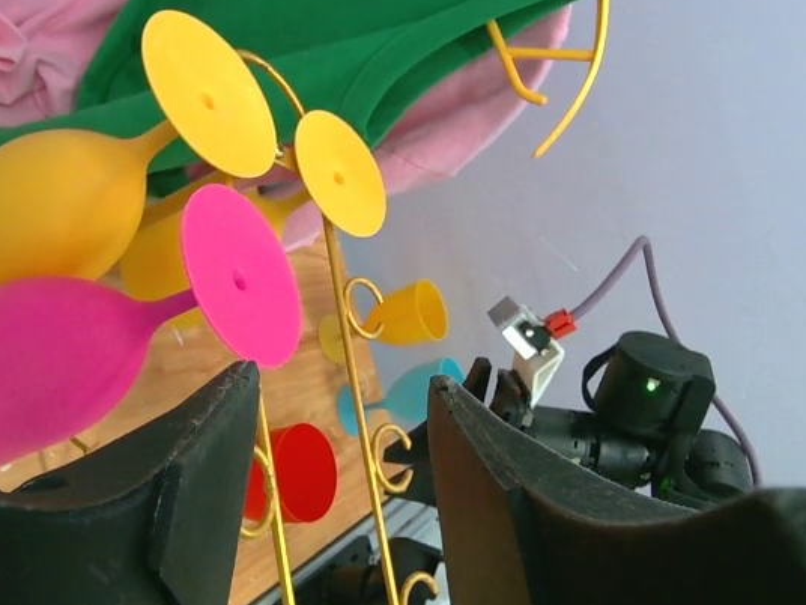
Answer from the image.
Prompt: gap between jaw tips and the green garment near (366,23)? Answer in a sentence.
Response: The green garment is located 357 mm from the end effector's fingertips.

